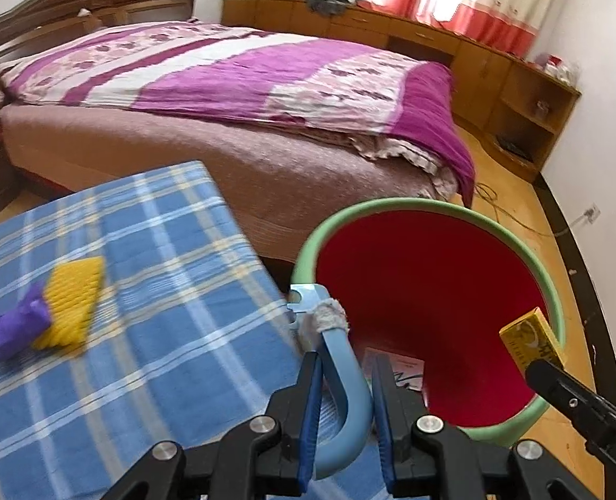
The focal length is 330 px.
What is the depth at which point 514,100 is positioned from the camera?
1.923 metres

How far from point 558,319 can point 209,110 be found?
78.9cm

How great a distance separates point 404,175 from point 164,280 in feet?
1.671

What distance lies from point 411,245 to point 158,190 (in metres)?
0.292

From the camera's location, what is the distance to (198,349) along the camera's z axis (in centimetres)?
21.0

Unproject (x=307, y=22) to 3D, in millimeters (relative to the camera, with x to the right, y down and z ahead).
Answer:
(-80, -2092, 2467)

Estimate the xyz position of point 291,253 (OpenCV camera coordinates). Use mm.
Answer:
(-38, 7, 747)

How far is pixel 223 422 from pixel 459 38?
3.009m

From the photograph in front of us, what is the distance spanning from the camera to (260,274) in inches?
10.56

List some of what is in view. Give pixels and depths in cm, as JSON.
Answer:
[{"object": "blue hook", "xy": [341, 369], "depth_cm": 10.9}]

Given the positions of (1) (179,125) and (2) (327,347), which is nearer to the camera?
(2) (327,347)

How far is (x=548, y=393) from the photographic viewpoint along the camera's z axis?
12.7 cm

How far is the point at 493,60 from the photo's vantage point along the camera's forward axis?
1972 millimetres

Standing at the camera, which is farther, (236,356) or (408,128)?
(408,128)

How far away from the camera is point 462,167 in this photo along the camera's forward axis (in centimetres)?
59.7

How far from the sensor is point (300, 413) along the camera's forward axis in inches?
3.05

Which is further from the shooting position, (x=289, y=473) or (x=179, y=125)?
(x=179, y=125)

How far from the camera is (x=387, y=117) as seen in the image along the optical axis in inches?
24.82
